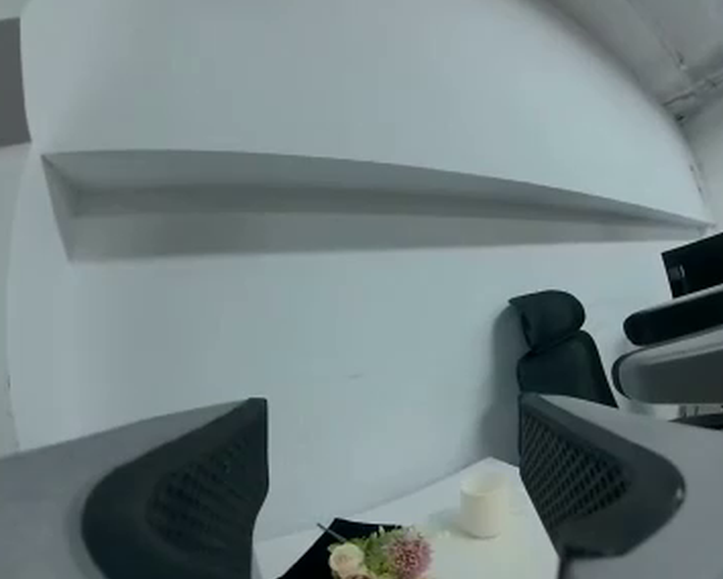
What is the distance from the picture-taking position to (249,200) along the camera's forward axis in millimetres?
659

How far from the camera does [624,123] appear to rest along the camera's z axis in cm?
136.8

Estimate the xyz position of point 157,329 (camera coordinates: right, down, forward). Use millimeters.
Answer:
(-397, 85, 557)

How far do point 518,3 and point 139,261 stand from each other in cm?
208.8

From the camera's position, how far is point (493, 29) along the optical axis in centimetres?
92.9

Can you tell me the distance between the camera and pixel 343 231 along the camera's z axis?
73.5 cm

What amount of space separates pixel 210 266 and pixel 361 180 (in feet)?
1.257

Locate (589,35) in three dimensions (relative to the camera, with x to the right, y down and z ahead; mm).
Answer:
(1865, -2065, 1600)

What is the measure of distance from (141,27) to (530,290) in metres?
1.293

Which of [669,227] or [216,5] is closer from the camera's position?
[216,5]

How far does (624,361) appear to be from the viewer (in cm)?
12.1

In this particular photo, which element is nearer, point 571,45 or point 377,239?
point 377,239

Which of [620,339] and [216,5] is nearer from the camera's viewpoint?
[216,5]

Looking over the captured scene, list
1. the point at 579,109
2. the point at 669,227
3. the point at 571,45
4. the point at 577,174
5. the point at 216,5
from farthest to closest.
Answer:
the point at 669,227 > the point at 571,45 > the point at 579,109 > the point at 577,174 > the point at 216,5

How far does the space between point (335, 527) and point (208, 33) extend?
3.404 feet

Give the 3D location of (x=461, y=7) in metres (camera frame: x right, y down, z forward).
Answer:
(0.375, -1.114, 0.872)

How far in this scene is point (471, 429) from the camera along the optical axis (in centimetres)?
78.2

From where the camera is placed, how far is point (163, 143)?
1.473 feet

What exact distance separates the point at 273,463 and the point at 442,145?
0.809 metres

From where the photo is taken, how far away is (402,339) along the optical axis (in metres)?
0.751

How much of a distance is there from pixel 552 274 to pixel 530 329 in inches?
16.05

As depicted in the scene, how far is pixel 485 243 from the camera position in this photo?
91.3 centimetres

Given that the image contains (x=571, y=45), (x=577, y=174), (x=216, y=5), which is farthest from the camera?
(x=571, y=45)
